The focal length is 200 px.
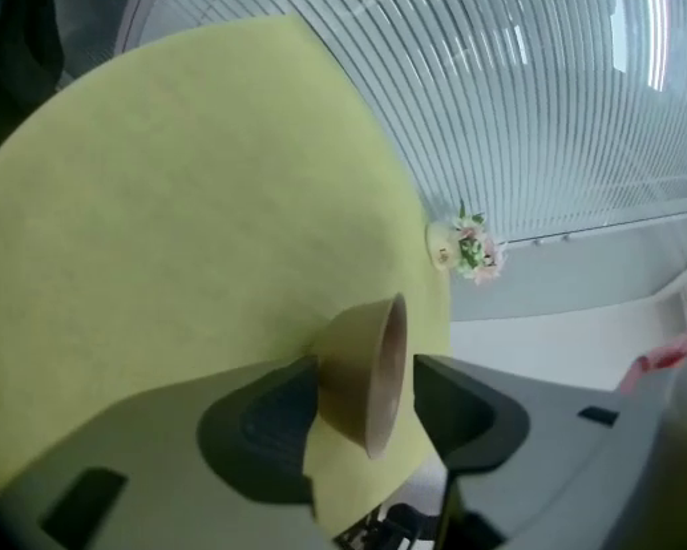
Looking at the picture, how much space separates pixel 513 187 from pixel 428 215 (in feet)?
0.787

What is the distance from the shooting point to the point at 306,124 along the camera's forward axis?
17.3 centimetres

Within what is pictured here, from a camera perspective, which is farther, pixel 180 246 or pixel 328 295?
pixel 328 295

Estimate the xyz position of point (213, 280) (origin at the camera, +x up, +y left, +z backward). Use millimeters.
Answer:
(-4, 73, -105)

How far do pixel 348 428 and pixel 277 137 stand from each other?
213 millimetres

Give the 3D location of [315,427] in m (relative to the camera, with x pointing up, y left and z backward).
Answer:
(-0.126, 0.026, -0.147)

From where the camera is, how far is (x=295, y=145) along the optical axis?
161 millimetres

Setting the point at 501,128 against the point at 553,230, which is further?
the point at 553,230

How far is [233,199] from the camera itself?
116 mm

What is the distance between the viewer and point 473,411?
4.8 centimetres

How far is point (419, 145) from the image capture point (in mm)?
350

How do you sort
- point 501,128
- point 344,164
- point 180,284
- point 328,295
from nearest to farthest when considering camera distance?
point 180,284, point 328,295, point 344,164, point 501,128

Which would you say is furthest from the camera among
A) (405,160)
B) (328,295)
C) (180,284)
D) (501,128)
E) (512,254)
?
(512,254)

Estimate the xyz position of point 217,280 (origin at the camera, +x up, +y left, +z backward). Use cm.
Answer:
(-0.4, 7.2, -10.6)

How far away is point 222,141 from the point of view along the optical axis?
10.8 centimetres

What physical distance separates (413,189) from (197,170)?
0.437 metres

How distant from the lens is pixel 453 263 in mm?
429

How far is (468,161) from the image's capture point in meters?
0.347

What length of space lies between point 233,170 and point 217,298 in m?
0.082

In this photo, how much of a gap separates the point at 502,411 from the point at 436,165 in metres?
0.475

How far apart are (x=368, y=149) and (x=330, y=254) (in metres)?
0.199

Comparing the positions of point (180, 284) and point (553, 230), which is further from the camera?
point (553, 230)

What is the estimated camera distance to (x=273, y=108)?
0.458 ft
